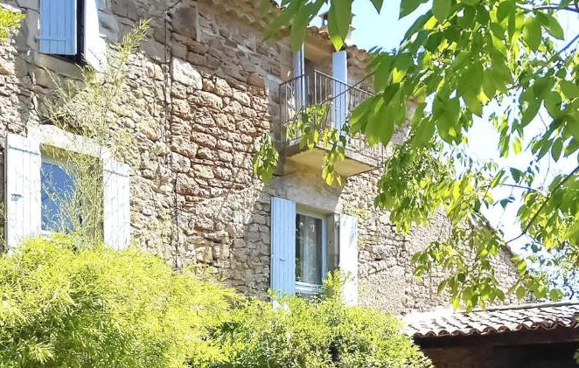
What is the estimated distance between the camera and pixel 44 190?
19.8 ft

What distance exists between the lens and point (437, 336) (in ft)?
29.6

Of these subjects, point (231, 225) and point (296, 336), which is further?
point (231, 225)

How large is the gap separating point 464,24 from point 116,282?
10.9 feet

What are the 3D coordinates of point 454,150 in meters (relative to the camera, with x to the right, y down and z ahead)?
(1.26, -0.25, 5.49)

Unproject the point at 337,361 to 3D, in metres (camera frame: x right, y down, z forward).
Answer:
(0.44, 1.65, 6.50)

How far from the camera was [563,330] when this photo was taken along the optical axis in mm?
8509

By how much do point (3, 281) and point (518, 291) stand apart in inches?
135

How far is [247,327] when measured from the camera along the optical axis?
654 centimetres

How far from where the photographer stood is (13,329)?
13.9 ft

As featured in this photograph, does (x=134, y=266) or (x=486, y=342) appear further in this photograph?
(x=486, y=342)

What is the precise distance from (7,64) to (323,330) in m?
3.71

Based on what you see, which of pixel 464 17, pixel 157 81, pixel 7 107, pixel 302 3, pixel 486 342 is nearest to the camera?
pixel 302 3

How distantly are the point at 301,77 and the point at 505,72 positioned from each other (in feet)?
21.8

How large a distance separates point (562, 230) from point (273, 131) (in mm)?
4294

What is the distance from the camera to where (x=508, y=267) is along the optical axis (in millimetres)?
12275

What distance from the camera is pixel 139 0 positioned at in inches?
281

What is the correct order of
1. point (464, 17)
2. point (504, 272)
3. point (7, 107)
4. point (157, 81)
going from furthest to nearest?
point (504, 272)
point (157, 81)
point (7, 107)
point (464, 17)

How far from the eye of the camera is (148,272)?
513cm

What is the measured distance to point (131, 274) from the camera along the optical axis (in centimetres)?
483

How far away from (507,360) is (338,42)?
11234 millimetres

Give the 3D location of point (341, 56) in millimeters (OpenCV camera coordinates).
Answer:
(647, -1606, 8934)

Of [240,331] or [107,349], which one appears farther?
[240,331]
